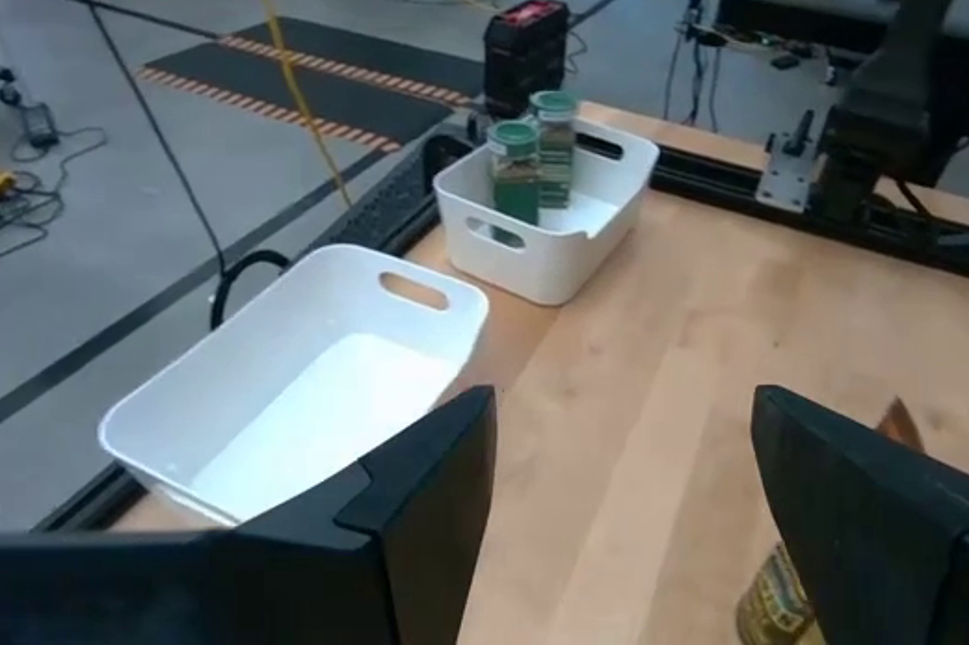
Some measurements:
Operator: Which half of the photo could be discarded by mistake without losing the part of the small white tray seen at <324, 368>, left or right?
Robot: right
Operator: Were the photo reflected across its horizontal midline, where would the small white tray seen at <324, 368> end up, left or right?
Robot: left
